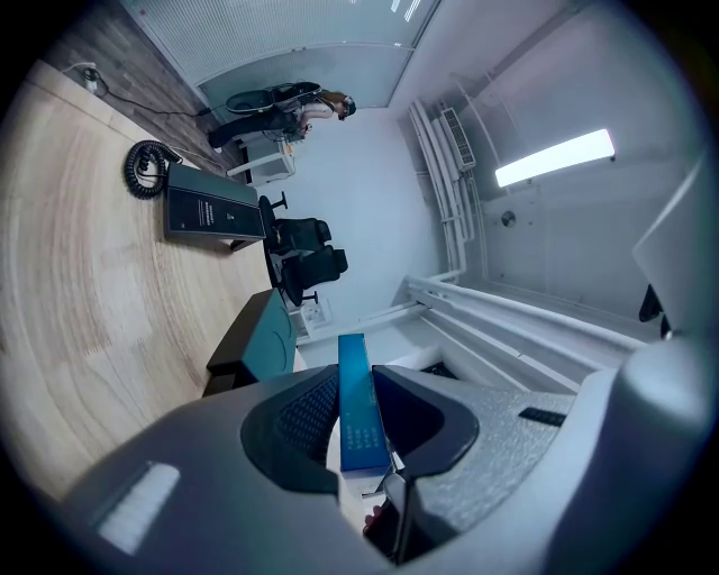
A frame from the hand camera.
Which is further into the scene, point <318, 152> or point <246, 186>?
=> point <318, 152>
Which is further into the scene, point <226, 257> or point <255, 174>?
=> point <255, 174>
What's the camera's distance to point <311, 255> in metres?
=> ~2.14 metres
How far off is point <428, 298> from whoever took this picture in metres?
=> ~2.05 metres
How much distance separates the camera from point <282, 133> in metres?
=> ~1.42 metres
